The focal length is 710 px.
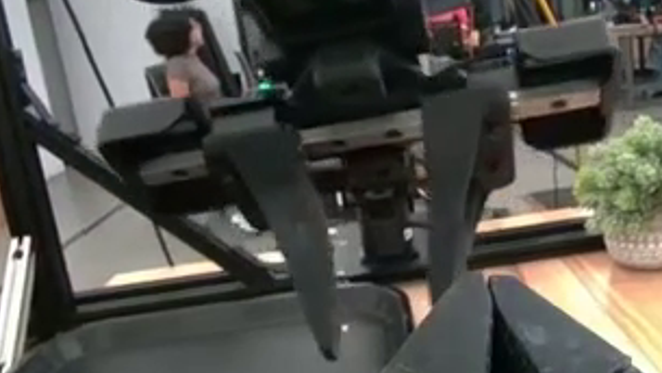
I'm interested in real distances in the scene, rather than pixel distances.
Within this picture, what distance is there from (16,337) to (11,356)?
1.9 centimetres

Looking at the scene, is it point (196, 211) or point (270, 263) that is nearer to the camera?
point (196, 211)

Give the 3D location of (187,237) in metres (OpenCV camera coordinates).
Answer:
(-0.154, 0.056, 0.807)

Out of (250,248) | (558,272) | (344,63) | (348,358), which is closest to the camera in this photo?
(344,63)

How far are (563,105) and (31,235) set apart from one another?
66.1 cm

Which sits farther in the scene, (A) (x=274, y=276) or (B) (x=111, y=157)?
(A) (x=274, y=276)

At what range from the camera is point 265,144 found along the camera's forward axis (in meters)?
0.24

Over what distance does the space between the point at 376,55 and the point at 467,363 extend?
0.18 meters

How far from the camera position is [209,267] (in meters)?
0.88

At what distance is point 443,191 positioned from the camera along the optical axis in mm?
222

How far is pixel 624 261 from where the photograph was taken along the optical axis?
2.224 feet

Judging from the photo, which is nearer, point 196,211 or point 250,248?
point 196,211

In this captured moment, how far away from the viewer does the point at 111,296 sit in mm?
844

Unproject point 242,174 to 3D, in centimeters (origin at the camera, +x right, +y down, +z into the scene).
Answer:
(-2.8, -0.4, 24.0)

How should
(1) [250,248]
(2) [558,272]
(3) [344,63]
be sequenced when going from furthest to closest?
(1) [250,248] > (2) [558,272] > (3) [344,63]

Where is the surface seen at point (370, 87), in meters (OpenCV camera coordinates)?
(0.014, -0.034, 0.243)

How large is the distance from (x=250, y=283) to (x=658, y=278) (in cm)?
43.1

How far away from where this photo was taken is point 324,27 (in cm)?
23.5

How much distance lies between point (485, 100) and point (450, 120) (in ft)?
0.04

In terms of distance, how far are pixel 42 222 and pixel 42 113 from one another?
4.46 inches

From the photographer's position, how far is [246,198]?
10.12 inches

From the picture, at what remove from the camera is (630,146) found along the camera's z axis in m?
0.65

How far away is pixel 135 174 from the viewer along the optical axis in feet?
0.89
